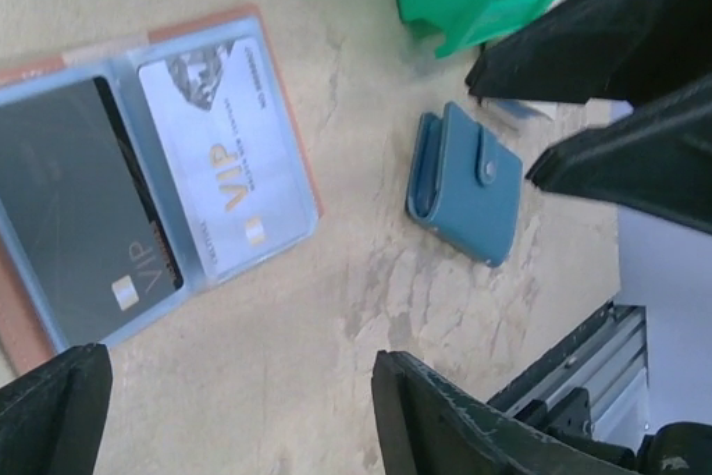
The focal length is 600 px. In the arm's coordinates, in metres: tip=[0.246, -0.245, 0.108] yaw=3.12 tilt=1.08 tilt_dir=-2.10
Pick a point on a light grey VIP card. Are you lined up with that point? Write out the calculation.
Light grey VIP card: pixel (212, 91)
Spot straight below the gripper: (69, 336)
Error right in the image ≈ 0.045 m
Error up in the image ≈ 0.096 m
Image right, in the arm's axes = (cos(yaw), sin(yaw)) = (cos(3.12), sin(3.12)) = (-1.000, 0.022)
Image up, in the arm's axes = (-sin(yaw), cos(yaw)) = (-0.022, -1.000)
Move = error right × image right + error up × image up = 0.045 × (-1.000, 0.022) + 0.096 × (-0.022, -1.000) = (-0.047, -0.095) m
New position = tip + move = (0.246, -0.245) + (-0.047, -0.095) = (0.199, -0.340) m
Distance to move = √((-0.047)² + (-0.095)²) = 0.106 m
Lined up (within 0.02 m)? 0.106 ≥ 0.02, so no
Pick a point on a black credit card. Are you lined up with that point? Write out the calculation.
Black credit card: pixel (52, 142)
Spot straight below the gripper: (69, 336)
Error right in the image ≈ -0.015 m
Error up in the image ≈ 0.067 m
Image right, in the arm's axes = (cos(yaw), sin(yaw)) = (cos(3.12), sin(3.12)) = (-1.000, 0.022)
Image up, in the arm's axes = (-sin(yaw), cos(yaw)) = (-0.022, -1.000)
Move = error right × image right + error up × image up = -0.015 × (-1.000, 0.022) + 0.067 × (-0.022, -1.000) = (0.014, -0.067) m
New position = tip + move = (0.246, -0.245) + (0.014, -0.067) = (0.260, -0.312) m
Distance to move = √(0.014² + (-0.067)²) = 0.068 m
Lined up (within 0.02 m)? 0.068 ≥ 0.02, so no
